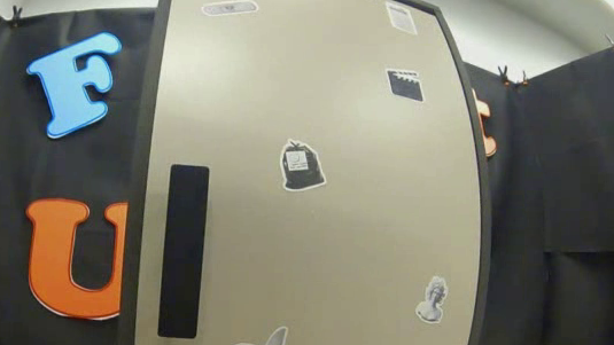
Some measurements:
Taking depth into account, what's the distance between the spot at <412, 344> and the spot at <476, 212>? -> 17.3 cm
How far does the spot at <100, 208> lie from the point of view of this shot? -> 66.4 cm
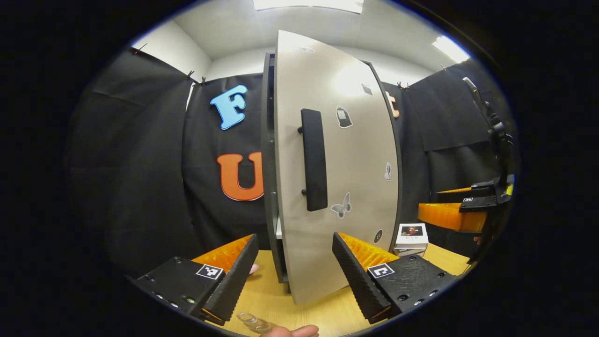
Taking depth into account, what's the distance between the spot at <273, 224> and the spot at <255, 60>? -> 127.0 cm
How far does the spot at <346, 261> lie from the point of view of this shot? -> 9.7 cm
